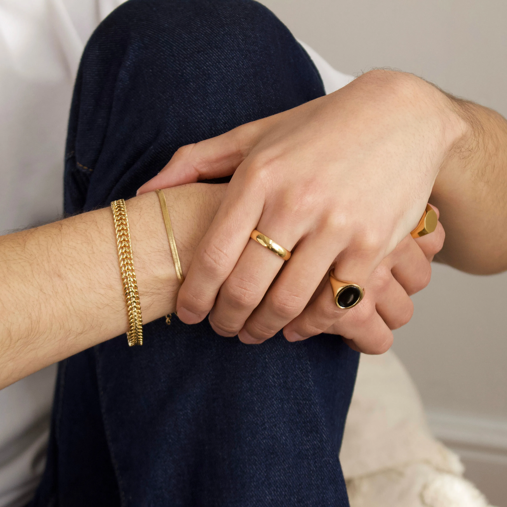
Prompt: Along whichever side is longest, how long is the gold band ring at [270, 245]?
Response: around 2 cm

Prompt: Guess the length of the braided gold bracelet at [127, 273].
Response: around 7 cm

